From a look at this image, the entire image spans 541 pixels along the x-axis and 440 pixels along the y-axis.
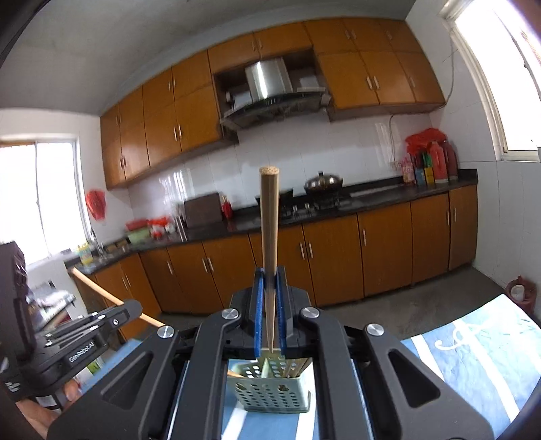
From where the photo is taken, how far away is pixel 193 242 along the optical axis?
5.140ft

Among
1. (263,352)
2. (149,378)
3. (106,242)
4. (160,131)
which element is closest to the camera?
(149,378)

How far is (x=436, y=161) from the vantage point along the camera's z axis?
1.278 m

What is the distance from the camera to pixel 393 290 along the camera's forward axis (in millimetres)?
1449

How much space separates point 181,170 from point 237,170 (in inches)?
26.25

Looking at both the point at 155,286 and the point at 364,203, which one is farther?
the point at 155,286

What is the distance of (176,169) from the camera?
83.69 inches

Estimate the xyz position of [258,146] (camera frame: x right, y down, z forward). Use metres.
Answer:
(-0.117, -0.700, 1.918)

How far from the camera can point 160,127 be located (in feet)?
5.415

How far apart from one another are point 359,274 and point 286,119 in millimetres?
1494

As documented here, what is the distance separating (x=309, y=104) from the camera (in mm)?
1527

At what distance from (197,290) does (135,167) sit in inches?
54.55

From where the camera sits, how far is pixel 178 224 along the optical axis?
6.938 feet

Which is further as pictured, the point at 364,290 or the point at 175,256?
the point at 175,256

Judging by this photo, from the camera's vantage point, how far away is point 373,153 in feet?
5.671

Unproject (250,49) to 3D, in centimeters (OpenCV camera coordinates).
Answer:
(-17.4, -147.9, 136.9)

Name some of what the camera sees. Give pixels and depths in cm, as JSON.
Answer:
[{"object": "counter", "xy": [421, 191], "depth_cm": 127.6}, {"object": "perforated green holder", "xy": [271, 389], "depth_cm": 25.1}]

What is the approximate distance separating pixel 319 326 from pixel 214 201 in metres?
2.064
